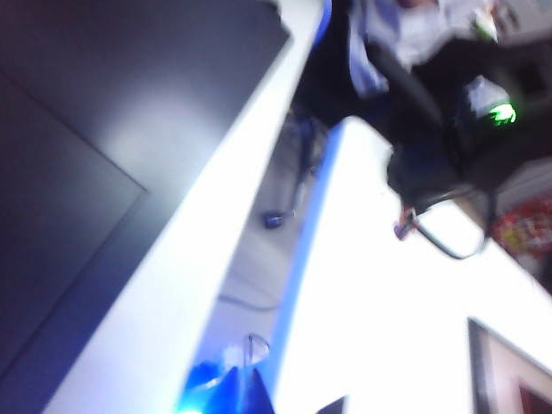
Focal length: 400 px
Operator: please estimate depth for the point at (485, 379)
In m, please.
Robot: 0.329
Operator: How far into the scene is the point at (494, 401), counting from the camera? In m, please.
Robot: 0.324
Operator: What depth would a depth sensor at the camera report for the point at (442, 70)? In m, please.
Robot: 1.086
